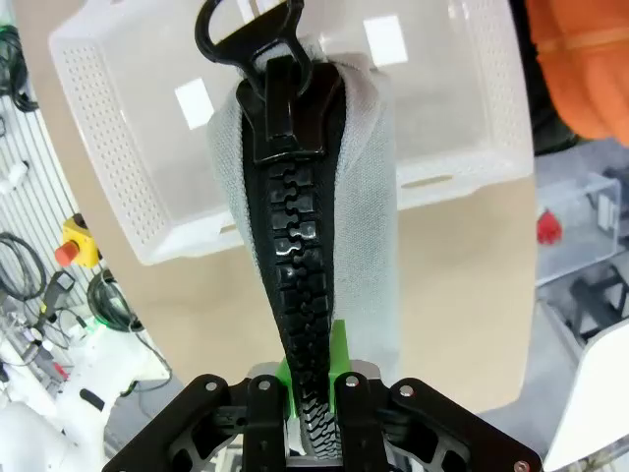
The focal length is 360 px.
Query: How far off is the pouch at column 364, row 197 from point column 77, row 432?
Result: about 0.651 metres
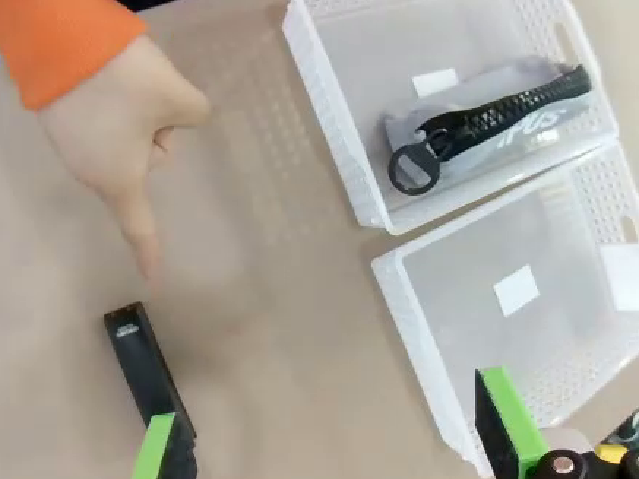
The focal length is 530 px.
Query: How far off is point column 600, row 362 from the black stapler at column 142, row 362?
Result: about 0.477 metres
